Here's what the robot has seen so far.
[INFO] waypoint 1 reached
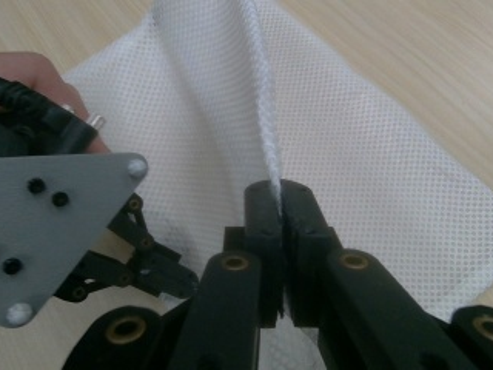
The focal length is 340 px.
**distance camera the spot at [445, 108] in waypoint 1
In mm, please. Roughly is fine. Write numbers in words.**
Two hundred forty-eight millimetres

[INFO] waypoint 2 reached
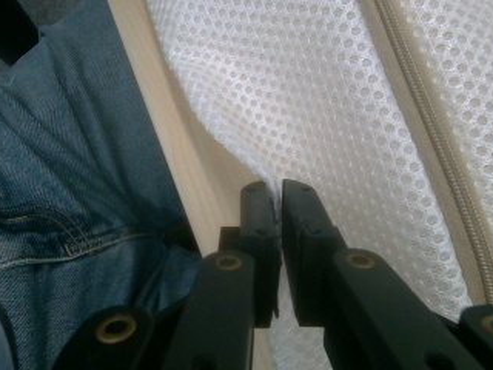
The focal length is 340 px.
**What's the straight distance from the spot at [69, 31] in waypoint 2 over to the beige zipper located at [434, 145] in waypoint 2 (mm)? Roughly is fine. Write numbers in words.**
Two hundred fifty millimetres

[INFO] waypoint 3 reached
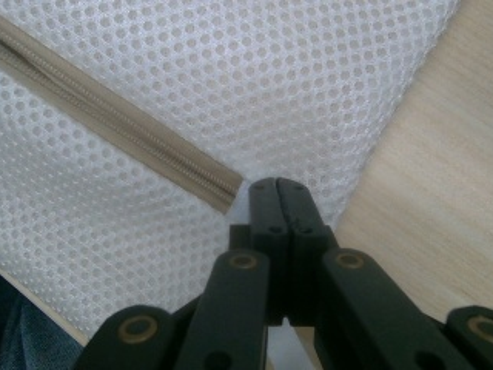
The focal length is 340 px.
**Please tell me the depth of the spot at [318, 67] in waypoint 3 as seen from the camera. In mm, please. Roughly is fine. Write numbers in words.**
One hundred nine millimetres

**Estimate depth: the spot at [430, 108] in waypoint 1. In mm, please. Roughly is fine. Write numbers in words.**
Two hundred forty-nine millimetres

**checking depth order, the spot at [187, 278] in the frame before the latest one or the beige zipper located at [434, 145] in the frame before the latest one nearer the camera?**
The beige zipper located at [434, 145] in the frame before the latest one

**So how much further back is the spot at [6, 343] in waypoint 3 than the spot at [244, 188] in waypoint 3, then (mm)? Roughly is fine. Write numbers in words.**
Eighty-seven millimetres

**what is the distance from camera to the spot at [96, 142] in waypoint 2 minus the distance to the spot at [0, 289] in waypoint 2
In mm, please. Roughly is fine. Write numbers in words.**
Sixty millimetres

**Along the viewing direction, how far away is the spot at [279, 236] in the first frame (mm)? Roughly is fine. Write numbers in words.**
Seventy-eight millimetres

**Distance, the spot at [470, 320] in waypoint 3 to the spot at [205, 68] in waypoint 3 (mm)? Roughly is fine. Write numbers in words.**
Ninety-seven millimetres

